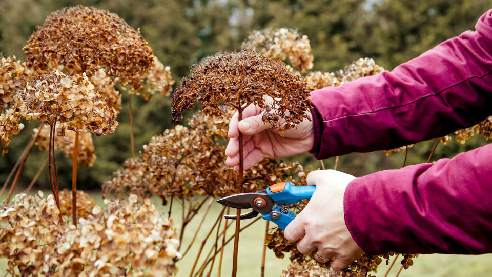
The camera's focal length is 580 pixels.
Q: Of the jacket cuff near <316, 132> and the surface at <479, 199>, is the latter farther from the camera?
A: no
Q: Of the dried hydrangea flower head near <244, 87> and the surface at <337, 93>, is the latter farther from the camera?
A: yes
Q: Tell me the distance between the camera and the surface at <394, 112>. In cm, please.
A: about 93.8 cm
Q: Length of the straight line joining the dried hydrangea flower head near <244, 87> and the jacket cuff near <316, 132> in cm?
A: about 24.1 cm
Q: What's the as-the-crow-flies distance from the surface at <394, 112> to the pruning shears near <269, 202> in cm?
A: about 26.6 cm
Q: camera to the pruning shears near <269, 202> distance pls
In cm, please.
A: about 83.8 cm
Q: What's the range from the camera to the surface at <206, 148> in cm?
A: about 96.0 cm
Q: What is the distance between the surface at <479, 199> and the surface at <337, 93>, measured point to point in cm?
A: about 30.4 cm
